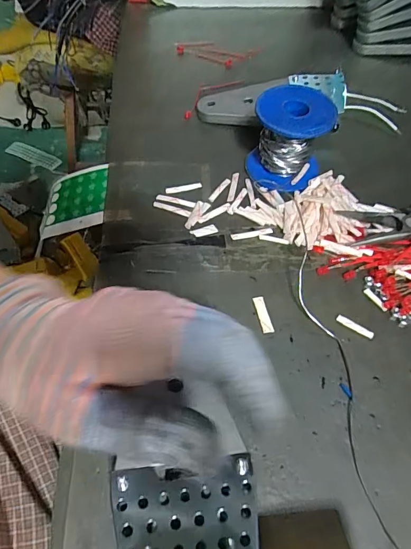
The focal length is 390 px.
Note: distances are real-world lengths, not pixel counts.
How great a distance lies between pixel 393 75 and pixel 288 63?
0.126 m

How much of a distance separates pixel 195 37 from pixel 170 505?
50.3 cm

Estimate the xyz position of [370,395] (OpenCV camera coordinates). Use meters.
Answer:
(0.104, 0.076, 0.243)

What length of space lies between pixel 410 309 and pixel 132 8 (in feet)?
1.814

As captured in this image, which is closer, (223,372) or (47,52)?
(223,372)

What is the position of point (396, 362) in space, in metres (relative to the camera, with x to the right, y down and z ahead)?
(0.127, 0.058, 0.256)

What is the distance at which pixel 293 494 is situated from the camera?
21.2 cm

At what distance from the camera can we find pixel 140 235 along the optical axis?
0.304 metres

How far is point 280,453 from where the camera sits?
0.727 feet

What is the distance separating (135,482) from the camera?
190 mm

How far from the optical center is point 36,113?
1.635m

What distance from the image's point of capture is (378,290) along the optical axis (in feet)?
0.929

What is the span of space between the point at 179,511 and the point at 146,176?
0.260 metres

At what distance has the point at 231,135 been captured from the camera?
0.380 metres

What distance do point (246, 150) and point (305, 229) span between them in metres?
0.107

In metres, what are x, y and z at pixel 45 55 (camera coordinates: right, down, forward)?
(-0.386, -0.526, 0.929)

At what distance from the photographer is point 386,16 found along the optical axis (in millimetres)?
443

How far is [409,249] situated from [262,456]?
19.4cm

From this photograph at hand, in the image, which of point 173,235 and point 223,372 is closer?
point 223,372

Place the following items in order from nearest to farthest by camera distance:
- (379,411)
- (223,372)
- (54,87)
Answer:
1. (223,372)
2. (379,411)
3. (54,87)

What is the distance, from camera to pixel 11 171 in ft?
4.925

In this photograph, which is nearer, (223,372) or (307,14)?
(223,372)

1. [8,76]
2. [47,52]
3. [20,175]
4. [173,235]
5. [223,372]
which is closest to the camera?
[223,372]
